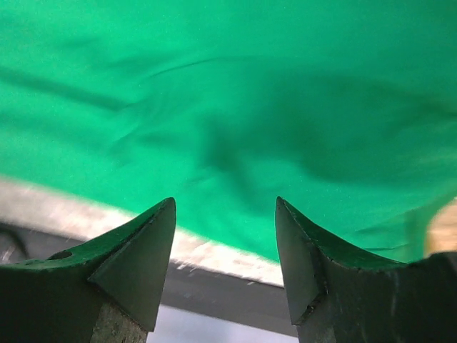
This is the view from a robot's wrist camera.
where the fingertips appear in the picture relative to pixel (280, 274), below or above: Above.
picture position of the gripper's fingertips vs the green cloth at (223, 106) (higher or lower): Lower.
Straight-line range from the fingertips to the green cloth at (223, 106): 2.3 inches.
